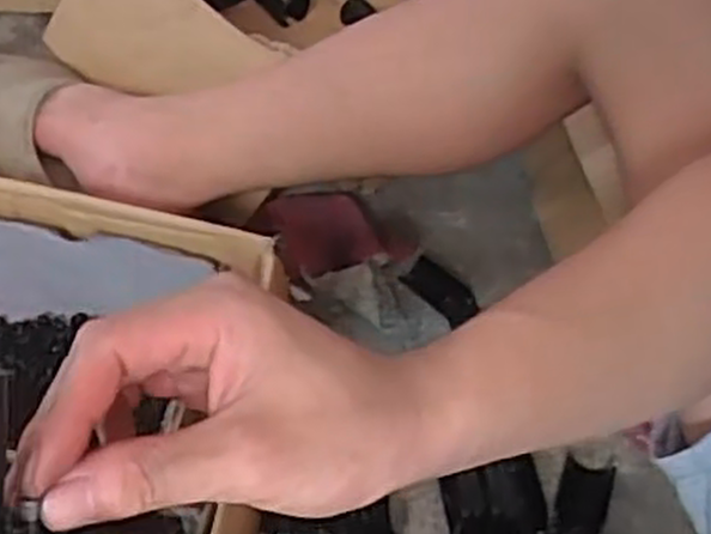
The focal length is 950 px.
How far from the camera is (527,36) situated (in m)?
0.570

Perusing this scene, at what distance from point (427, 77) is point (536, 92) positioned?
2.69 inches

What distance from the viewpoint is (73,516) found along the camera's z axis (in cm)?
28.9

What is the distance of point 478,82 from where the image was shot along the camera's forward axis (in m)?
0.596

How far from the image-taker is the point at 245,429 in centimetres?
29.9

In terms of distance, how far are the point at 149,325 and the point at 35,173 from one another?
1.531ft

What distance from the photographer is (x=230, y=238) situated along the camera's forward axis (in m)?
0.598

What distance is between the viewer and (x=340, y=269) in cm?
72.6

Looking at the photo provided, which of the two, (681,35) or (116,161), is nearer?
(681,35)

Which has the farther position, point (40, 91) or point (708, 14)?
point (40, 91)

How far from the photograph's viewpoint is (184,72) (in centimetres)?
74.5

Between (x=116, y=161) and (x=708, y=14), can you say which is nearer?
(x=708, y=14)

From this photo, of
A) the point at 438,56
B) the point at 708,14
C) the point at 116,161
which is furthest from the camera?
the point at 116,161

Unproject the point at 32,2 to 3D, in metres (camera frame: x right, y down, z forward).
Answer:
(-0.312, -0.255, 0.881)

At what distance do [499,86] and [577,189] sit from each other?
199mm

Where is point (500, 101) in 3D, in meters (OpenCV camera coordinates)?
(0.092, -0.106, 0.602)

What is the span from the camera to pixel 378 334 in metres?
0.721

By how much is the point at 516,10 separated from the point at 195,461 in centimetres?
37.6

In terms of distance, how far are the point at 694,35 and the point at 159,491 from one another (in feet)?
1.284

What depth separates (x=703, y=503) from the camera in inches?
22.22

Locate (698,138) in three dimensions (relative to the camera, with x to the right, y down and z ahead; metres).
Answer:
(0.190, -0.073, 0.538)

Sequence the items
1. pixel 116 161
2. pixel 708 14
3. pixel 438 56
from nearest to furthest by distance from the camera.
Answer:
pixel 708 14
pixel 438 56
pixel 116 161

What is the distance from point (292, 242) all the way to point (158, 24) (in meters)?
0.208
